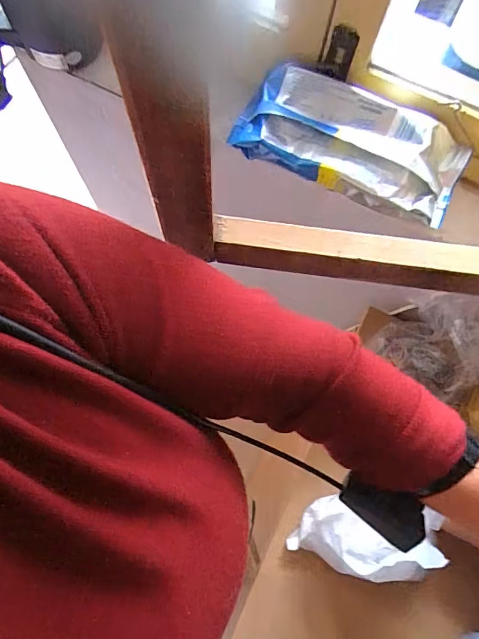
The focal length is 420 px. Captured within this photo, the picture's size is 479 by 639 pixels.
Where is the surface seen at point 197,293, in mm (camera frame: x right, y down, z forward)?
(-26, -13, 258)

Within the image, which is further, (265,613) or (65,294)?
(265,613)

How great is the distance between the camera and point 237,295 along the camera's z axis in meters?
0.267

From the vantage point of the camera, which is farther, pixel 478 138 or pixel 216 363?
pixel 478 138

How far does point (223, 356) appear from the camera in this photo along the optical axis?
0.281m

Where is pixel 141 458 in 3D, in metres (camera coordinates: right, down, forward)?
(-0.048, 0.070, 0.197)

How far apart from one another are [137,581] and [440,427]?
0.741ft

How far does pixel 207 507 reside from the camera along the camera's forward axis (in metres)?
0.232

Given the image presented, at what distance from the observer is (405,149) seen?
0.457 meters

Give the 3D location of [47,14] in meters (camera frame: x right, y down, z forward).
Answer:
(-0.221, -0.343, 0.509)

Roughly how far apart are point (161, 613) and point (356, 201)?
47.1cm

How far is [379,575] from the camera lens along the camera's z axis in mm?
521

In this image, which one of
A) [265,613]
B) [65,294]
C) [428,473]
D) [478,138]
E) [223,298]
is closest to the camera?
[65,294]

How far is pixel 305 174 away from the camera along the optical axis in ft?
1.706

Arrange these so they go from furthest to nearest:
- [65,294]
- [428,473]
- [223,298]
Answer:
1. [428,473]
2. [223,298]
3. [65,294]

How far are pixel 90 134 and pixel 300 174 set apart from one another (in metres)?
0.363

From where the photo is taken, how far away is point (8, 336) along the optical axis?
158mm

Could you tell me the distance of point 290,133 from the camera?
0.480 metres

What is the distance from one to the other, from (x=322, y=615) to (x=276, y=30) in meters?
0.754

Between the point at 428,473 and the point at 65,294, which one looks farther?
the point at 428,473

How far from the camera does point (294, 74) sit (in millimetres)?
485

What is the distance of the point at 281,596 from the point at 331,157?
57.9cm

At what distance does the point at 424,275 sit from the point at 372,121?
0.206 meters
